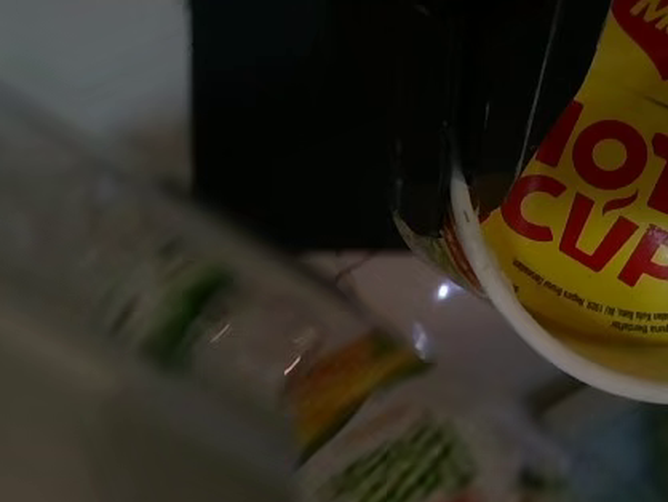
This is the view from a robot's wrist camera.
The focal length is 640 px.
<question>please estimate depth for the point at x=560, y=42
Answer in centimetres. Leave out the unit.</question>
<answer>6.8</answer>
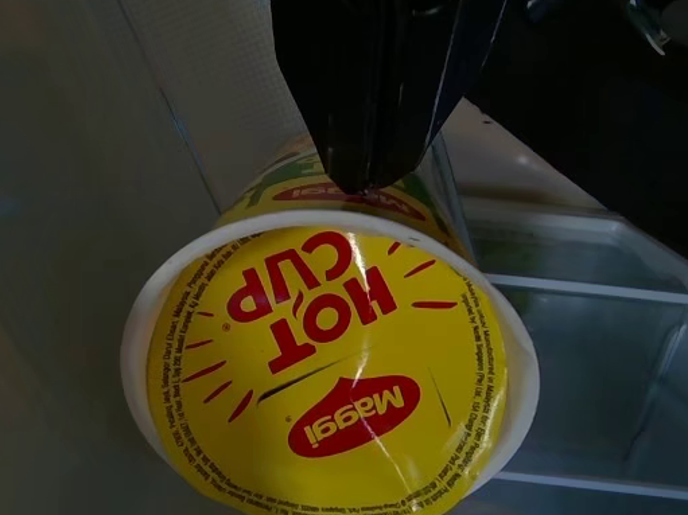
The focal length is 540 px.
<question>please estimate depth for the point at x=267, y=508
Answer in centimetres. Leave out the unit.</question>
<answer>12.7</answer>
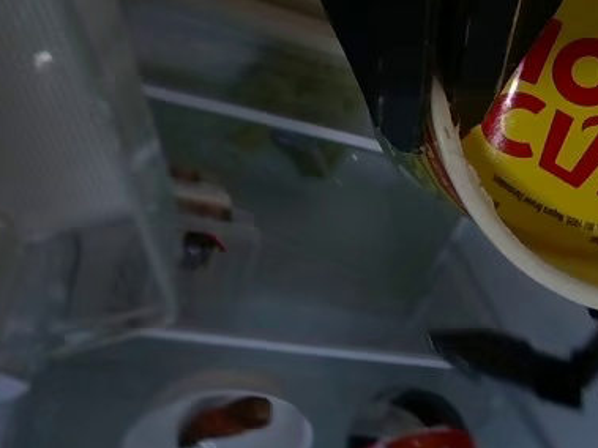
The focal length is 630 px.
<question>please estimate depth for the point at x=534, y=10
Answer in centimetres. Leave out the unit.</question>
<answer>6.9</answer>
